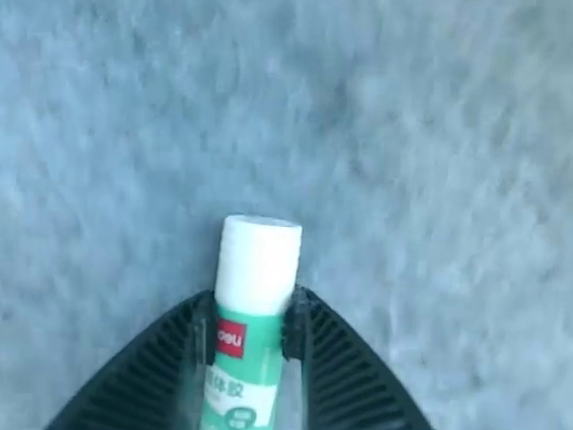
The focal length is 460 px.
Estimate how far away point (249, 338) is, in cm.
11.4
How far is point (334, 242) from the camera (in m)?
0.122
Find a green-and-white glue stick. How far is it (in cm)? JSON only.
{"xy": [258, 253], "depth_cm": 10.9}
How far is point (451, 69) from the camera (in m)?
0.114
